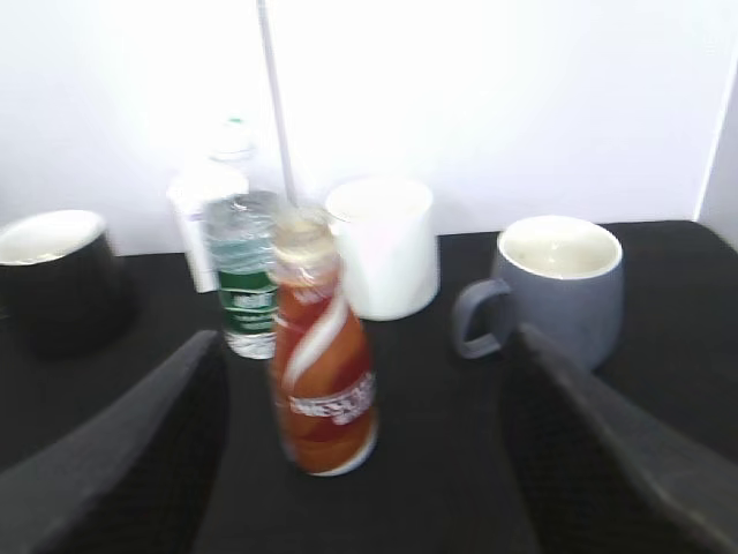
Q1. What depth would a depth sensor at the camera report for the white mug at (383, 245), in m? Digits only. If it isn't there, say "can't see it".
A1. 0.404

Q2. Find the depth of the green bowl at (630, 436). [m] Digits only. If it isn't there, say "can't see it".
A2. can't see it

Q3. Can you tell how far pixel (543, 61) is from the camera, in m? Digits only.
A3. 0.512

Q4. How far is pixel (40, 319) from pixel (74, 135), in m? Digits only.
A4. 0.225

